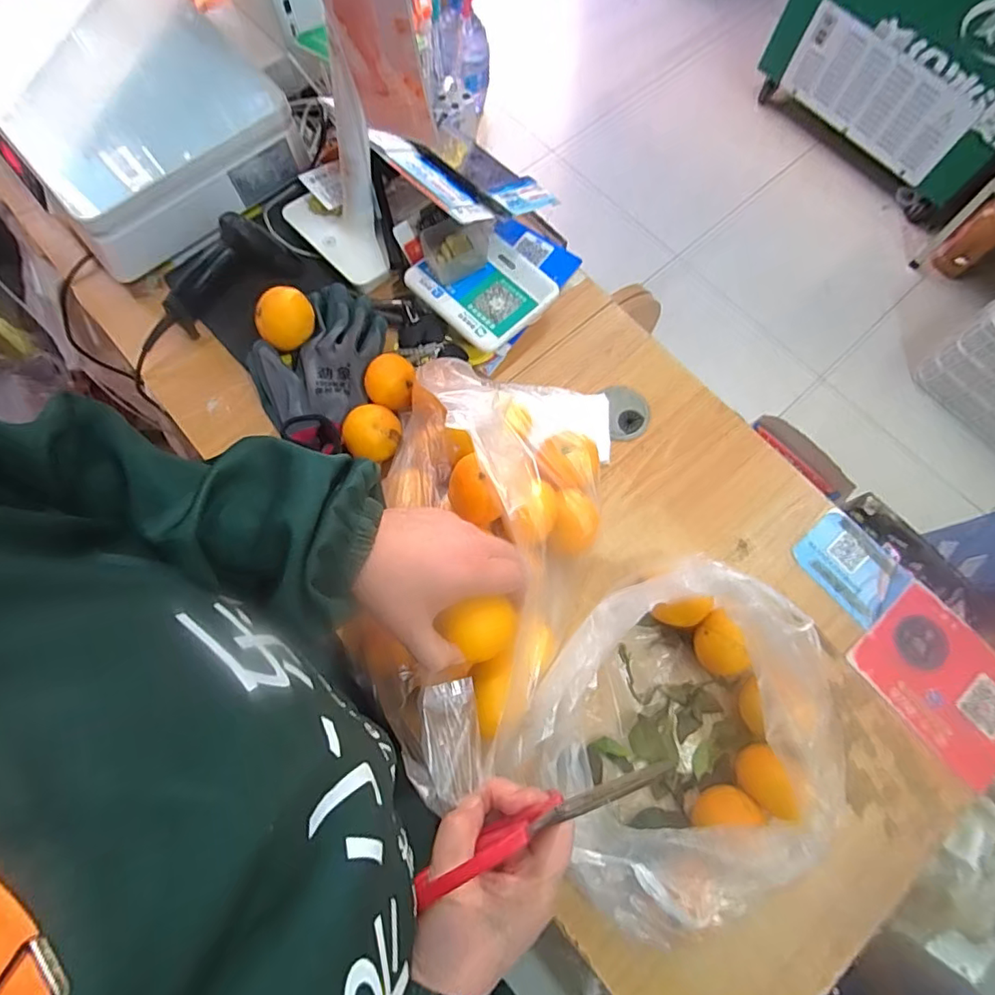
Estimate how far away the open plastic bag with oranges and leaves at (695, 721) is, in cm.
43.4
